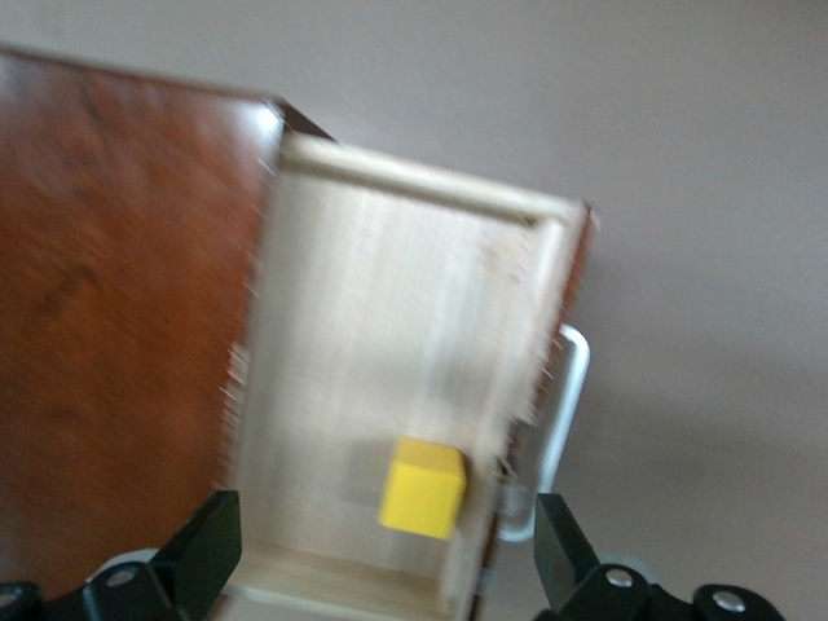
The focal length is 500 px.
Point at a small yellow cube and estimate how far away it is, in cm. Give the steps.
Position in the image: (422, 485)
Edges: (414, 533), (434, 444)
Apparent size = sqrt((434 - 414)^2 + (533 - 444)^2) = 91 px
Actual size: about 6.4 cm
Distance from the camera = focal length * actual size / apparent size = 500 * 6.4 / 91 = 35.2 cm
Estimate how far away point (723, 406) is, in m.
0.483
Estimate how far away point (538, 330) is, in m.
0.330
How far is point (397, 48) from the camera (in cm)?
46.2
